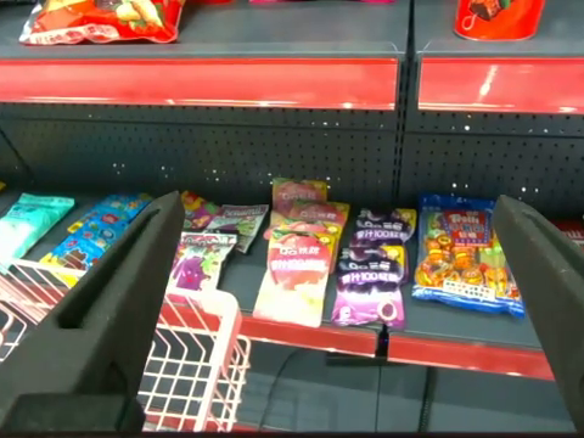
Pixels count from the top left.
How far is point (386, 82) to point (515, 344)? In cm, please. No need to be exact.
43 centimeters
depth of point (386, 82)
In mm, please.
318 millimeters
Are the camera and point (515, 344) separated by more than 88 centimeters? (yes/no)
No
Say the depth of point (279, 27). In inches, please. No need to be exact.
16 inches
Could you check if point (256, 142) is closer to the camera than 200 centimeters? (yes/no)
Yes
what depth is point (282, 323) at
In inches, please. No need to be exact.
24 inches
